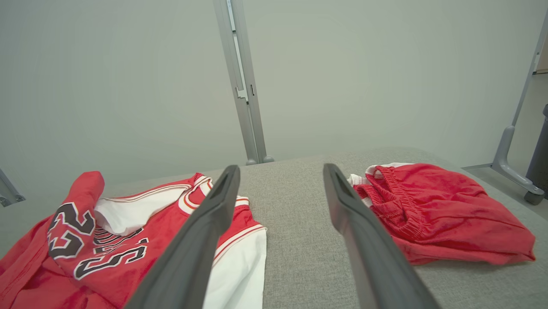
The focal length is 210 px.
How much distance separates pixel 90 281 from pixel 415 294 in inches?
10.95

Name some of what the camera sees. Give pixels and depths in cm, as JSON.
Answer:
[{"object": "jersey", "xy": [129, 240], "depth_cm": 27.9}]

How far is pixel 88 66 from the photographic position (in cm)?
63.0

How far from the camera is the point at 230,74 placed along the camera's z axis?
665mm

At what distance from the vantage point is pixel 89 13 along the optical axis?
57.2 centimetres

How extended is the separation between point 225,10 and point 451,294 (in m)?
0.746

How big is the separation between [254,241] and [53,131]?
0.897 metres

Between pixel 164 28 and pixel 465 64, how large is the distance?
38.26 inches

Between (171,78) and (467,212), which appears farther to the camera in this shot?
(171,78)

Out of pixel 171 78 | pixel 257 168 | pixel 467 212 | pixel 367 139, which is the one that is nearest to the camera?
pixel 467 212

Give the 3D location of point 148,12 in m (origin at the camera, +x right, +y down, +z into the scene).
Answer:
(-0.357, -0.410, 0.583)

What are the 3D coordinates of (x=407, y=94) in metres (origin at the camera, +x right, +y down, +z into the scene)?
(0.468, -0.210, 0.714)

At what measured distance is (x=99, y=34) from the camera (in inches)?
23.51

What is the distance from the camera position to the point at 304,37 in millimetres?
635

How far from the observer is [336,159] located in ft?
1.497

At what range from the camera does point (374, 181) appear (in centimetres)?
30.8

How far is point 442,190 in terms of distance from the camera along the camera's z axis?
28.7cm

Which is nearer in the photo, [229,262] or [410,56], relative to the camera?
[229,262]
